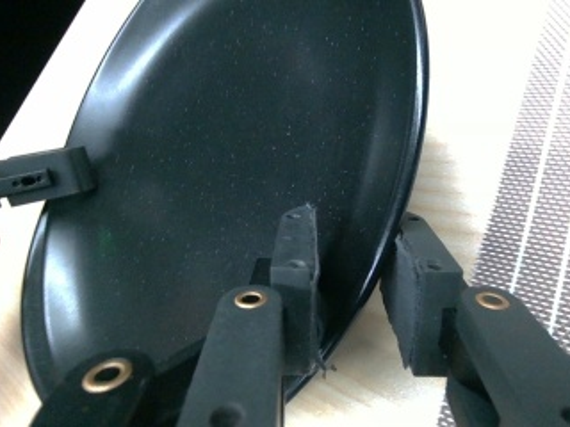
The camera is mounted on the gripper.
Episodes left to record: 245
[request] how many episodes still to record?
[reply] There are 245 episodes left to record.
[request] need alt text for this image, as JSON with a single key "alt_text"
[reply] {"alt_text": "Wrist camera view of black gripper fingers on either side of a dark plate's rim"}
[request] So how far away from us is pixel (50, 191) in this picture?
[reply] 8.2 inches
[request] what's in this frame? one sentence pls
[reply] A black gripper's fingers straddle the rim of a shiny dark plate above a light wood-look surface, with a woven mat at the right.
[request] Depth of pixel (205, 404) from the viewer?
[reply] 2.0 inches
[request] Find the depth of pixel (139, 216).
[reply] 8.1 inches
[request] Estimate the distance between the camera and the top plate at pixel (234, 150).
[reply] 7.2 inches
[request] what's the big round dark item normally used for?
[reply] serving food
